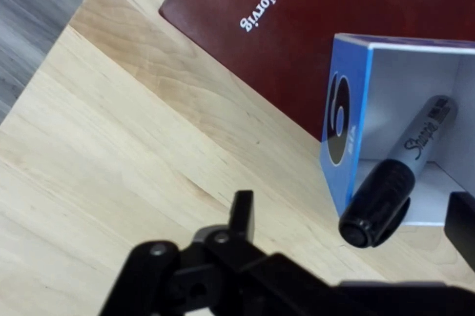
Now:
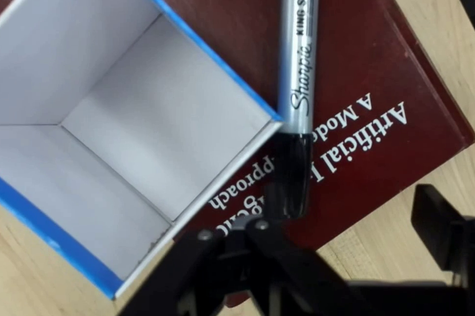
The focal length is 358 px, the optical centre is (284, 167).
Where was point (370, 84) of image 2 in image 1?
out of view
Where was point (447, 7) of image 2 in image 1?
out of view
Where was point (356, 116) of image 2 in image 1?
out of view
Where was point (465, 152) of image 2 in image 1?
out of view
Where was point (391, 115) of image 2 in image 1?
out of view
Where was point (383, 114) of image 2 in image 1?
out of view
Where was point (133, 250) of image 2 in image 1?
hidden
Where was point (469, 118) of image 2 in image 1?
out of view
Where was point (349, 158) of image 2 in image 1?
out of view
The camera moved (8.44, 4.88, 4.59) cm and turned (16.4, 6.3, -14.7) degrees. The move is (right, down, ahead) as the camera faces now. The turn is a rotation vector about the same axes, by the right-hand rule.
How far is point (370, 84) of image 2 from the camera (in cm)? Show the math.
Match in image 1: out of view, so can't triangulate
Depth ≈ 21.8 cm
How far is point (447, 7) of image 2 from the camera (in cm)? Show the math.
Match in image 1: out of view, so can't triangulate
Depth ≈ 25.4 cm
